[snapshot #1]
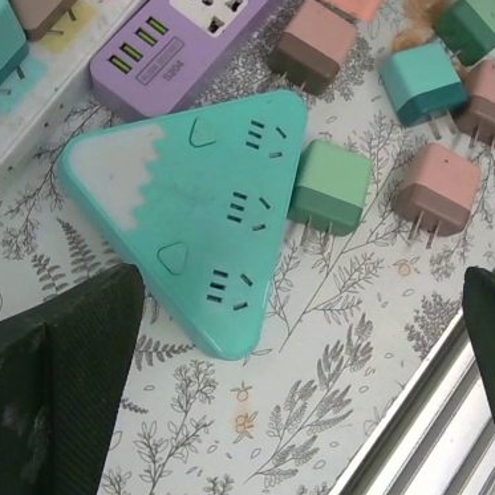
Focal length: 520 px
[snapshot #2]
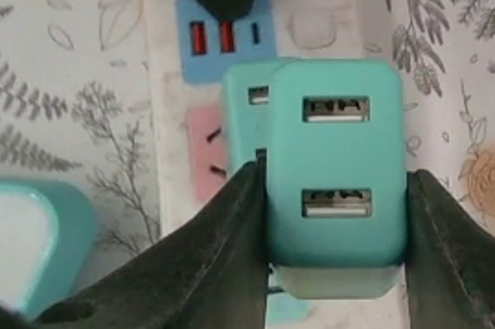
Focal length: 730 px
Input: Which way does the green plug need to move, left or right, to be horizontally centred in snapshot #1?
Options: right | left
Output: left
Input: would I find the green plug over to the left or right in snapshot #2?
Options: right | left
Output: right
